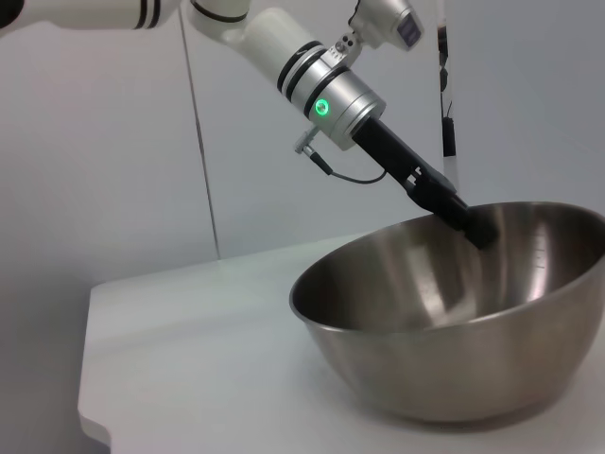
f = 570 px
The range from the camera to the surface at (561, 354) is 38 cm.
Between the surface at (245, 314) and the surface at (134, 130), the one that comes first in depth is the surface at (245, 314).
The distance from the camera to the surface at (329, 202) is 100 cm.
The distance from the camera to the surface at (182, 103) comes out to 90 cm.
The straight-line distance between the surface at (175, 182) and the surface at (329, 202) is 26 cm.
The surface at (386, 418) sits 45 cm from the camera.
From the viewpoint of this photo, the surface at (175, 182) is 92 cm away.
